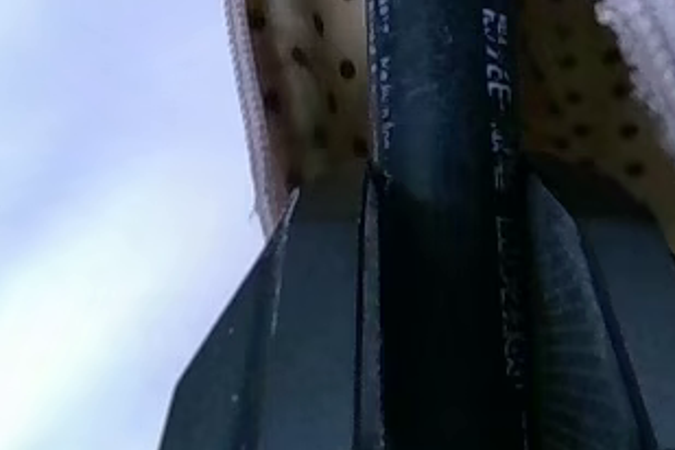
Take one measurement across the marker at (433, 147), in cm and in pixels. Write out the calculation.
Actual size ≈ 1.6 cm
Edges: (375, 150), (519, 144)
Size in the image = sqrt((519 - 375)^2 + (150 - 144)^2) = 144 px
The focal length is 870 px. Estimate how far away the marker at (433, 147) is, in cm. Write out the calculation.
Depth = focal length * actual size / size in the image = 870 * 1.6 / 144 = 9.7 cm
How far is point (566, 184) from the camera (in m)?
0.087
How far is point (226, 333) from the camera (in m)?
0.070
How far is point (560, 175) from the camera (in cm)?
9.1
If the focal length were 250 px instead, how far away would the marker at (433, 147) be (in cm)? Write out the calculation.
Depth = focal length * actual size / size in the image = 250 * 1.6 / 144 = 2.8 cm
